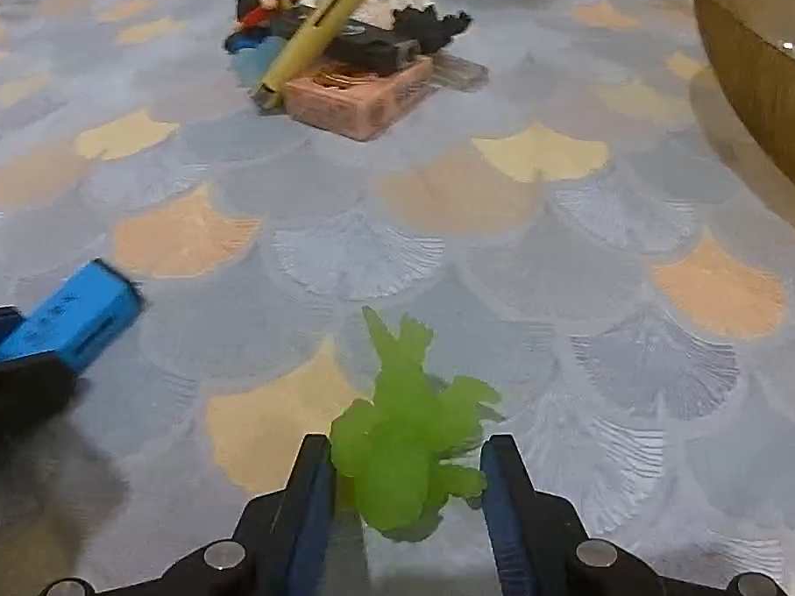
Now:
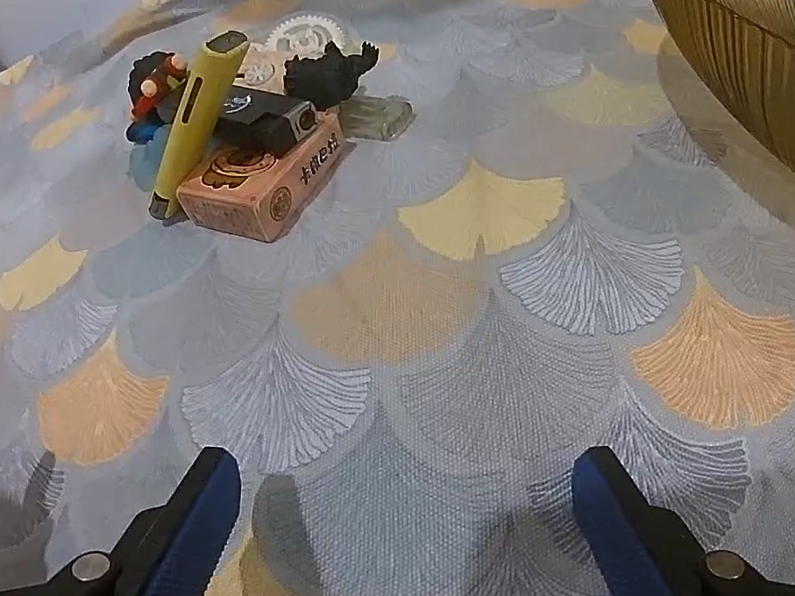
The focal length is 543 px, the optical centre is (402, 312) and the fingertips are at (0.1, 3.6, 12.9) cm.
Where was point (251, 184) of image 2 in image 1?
[358, 90]
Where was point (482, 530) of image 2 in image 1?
[533, 363]
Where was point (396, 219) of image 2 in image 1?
[471, 144]
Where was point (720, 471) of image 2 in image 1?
[717, 361]
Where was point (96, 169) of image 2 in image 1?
[184, 67]
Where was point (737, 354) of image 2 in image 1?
[732, 288]
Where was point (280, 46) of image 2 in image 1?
[380, 0]
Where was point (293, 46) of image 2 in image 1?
[392, 3]
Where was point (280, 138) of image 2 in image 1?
[386, 62]
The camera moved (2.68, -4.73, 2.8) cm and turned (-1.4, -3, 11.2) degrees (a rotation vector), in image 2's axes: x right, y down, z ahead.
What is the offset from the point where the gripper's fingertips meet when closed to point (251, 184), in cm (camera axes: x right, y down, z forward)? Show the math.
Same point in image 1: (358, 90)
Lens distortion: too large to triangulate
Depth: about 17.7 cm
Right of the camera: about -5.2 cm
Down from the camera: about -4.4 cm
Offset = (right, down, depth) - fingertips = (-5.2, -4.4, 17.7) - (0.1, 3.6, 12.9) = (-5.3, -8.0, 4.8) cm
Between the fingers? no
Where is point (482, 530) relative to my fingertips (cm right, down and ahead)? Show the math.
Same point in image 1: (533, 363)
Lens distortion: small
Corrected for the turn = (533, 363) rotated by (1.4, 3, -11.2) degrees = (569, 321)
Shift in y = 321 - 530 = -209 px
Pixels from centre = 321 - 312 = 9 px
Depth = (focal length * move down - pixels from centre * move ahead) / shift = (543 * (-4.73) - 9 * 2.8) / (-209) = (-2568.39 - 25.2) / (-209) = -2593.59 / (-209) = 12.4 cm
Right of the camera: about 2.0 cm
Down from the camera: about 5.3 cm
Offset = (right, down, depth) - fingertips = (2.0, 5.3, 12.4) - (0.1, 3.6, 12.9) = (1.9, 1.7, -0.5) cm
Between the fingers? maybe
